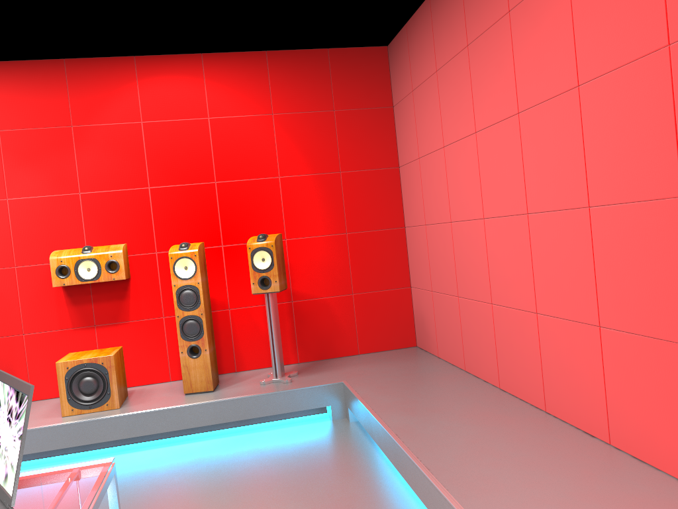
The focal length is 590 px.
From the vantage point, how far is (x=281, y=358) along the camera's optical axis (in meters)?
4.25

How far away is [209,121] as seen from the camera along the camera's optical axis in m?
4.56

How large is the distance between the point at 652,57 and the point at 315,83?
121 inches

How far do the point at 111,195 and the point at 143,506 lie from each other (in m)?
2.39

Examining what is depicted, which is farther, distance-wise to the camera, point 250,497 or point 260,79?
point 260,79

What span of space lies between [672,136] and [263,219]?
3195 millimetres

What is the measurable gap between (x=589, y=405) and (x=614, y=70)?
1403 mm

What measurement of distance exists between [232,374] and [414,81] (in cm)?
260

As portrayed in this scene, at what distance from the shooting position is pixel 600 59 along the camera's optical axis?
2267 mm

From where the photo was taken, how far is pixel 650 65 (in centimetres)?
201

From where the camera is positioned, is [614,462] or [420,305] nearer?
[614,462]

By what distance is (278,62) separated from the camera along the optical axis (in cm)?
466

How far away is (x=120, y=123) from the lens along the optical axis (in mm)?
4438

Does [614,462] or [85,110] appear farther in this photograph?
[85,110]

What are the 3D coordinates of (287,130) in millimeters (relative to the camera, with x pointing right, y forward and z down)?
(-409, 4684, -990)

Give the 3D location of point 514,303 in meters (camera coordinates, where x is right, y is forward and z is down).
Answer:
(0.94, 3.16, 0.27)

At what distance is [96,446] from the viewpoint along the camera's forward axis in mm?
3871

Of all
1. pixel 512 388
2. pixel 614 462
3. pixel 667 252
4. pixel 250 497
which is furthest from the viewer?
pixel 512 388

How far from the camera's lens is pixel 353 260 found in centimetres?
480

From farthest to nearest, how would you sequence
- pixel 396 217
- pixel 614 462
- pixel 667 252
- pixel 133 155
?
pixel 396 217 > pixel 133 155 > pixel 614 462 > pixel 667 252

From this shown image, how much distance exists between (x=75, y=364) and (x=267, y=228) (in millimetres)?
1693

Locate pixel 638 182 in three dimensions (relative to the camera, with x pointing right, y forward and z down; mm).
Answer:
(1088, 2132, -261)

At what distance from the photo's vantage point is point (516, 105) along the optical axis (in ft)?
9.58
